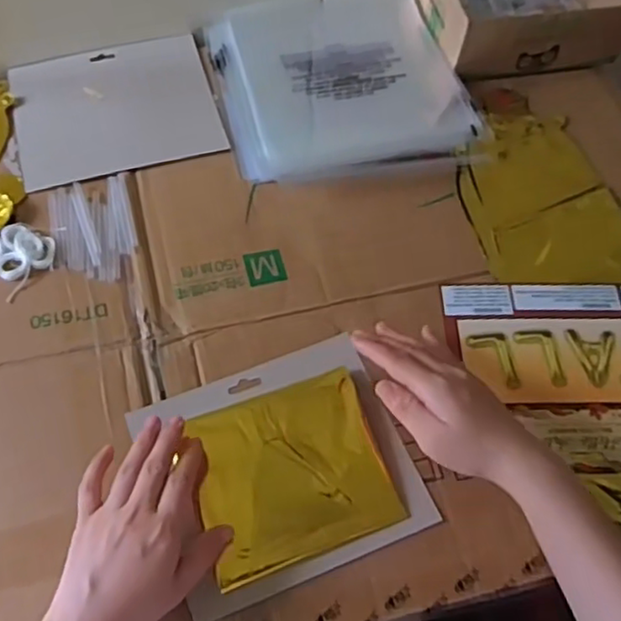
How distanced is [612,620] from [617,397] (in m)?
0.18

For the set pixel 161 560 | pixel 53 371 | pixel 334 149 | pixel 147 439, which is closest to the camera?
pixel 161 560

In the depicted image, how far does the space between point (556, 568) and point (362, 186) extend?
1.179 feet

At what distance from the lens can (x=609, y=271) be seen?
24.33 inches

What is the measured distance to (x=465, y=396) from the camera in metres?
0.46

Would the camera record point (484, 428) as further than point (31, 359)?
No

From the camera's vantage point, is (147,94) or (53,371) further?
(147,94)

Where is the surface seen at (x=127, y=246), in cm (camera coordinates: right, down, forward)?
(-16.3, -5.7, 57.9)

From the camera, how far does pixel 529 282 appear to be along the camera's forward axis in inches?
23.81

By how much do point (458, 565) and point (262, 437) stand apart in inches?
6.77

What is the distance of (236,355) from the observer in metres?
0.54

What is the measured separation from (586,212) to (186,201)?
37.5cm

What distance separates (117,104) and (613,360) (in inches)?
20.25

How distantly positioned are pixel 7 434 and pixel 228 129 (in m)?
0.35

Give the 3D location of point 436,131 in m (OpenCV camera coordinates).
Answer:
(0.121, -0.173, 0.657)

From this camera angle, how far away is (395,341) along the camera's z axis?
49.6 cm

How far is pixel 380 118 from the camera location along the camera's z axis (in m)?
0.66

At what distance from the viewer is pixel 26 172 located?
1.995 feet

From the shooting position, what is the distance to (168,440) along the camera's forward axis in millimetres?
459

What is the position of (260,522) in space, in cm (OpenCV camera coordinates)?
(-3.7, 15.7, 48.2)

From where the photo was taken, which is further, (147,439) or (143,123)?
(143,123)

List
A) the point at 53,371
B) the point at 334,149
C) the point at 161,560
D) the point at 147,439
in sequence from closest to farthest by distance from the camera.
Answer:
the point at 161,560, the point at 147,439, the point at 53,371, the point at 334,149

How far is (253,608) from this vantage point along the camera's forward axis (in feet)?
1.51
